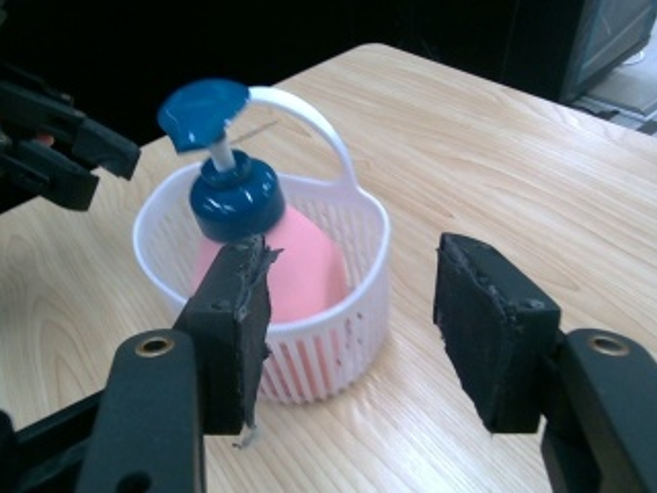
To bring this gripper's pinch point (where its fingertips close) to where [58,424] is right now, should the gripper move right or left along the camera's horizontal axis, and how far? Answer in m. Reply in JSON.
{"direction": "left", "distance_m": 0.044}

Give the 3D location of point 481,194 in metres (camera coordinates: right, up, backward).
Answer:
(0.120, 0.041, -0.352)

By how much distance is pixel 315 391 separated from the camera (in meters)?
0.23

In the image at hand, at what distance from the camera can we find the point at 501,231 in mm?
322

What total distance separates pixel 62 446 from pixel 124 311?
27.2 centimetres

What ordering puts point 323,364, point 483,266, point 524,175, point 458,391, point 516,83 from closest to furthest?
1. point 483,266
2. point 323,364
3. point 458,391
4. point 524,175
5. point 516,83

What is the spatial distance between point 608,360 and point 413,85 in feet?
1.53

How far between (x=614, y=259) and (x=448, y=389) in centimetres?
14.7

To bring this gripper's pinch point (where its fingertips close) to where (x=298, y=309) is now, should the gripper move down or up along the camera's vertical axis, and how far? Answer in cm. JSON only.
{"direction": "down", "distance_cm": 2.0}

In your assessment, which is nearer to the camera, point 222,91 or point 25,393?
point 222,91

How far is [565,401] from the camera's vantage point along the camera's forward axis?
70 millimetres

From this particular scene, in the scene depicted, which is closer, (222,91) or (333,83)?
(222,91)

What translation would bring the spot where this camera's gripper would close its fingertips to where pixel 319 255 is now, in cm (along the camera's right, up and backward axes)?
(-1.0, 0.4, -9.0)

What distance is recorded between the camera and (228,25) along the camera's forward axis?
3.690ft

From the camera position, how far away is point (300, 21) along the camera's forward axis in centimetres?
123.5

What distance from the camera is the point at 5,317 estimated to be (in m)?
0.32

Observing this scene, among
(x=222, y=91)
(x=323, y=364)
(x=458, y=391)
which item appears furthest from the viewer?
(x=458, y=391)

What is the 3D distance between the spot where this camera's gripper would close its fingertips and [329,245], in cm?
10.1

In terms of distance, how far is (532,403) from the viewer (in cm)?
7.8

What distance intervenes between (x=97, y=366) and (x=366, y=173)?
9.98 inches

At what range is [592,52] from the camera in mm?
1403

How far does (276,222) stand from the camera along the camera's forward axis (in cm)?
18.7

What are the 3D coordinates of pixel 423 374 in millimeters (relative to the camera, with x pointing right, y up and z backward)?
(53, -72, -251)

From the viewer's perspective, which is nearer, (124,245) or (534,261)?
(534,261)

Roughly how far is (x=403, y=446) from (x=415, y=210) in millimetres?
180

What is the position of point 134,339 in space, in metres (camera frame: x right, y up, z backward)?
(-0.031, -0.015, -0.069)

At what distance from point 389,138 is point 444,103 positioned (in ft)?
0.27
